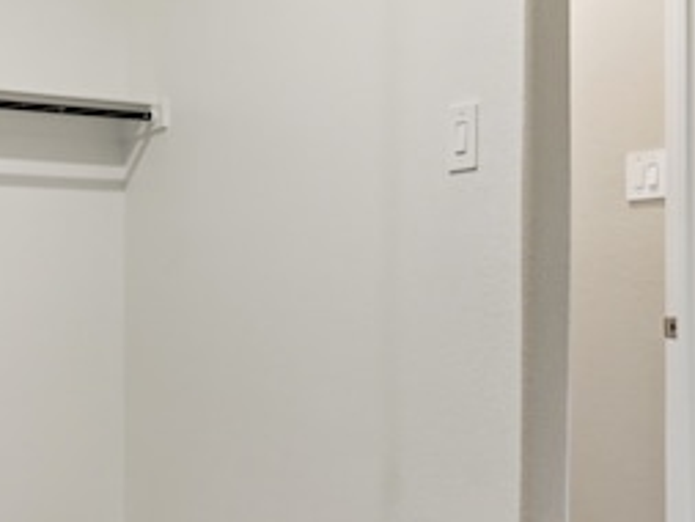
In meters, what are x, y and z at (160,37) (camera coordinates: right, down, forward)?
(-0.58, -0.69, 2.82)

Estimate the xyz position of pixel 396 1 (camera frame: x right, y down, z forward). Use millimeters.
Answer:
(89, -513, 1879)

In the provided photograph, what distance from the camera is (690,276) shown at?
231cm

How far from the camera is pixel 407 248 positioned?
5.99 ft

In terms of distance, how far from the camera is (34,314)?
2.85 metres

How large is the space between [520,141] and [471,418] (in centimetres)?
49

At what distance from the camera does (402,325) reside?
1837mm

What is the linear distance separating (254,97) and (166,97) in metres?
0.55

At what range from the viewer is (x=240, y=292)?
2.37 m

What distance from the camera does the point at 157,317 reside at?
280cm

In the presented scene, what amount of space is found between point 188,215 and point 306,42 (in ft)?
2.34

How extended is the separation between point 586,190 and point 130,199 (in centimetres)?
139

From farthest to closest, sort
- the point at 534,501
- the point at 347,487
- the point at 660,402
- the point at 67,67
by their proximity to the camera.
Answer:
the point at 67,67 > the point at 660,402 > the point at 347,487 > the point at 534,501

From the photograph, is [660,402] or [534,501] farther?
[660,402]

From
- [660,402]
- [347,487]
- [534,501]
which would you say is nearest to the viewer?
[534,501]

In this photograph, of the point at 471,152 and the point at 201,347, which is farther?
the point at 201,347

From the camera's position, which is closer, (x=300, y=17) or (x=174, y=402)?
(x=300, y=17)

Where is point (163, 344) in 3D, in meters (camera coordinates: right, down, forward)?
(-0.56, 0.25, 2.77)

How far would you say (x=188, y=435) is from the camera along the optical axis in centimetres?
262

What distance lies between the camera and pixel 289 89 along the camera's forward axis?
2.21m

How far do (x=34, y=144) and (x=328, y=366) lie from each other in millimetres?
1395

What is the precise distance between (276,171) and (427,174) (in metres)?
0.57

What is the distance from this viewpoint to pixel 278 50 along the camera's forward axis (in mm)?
2251
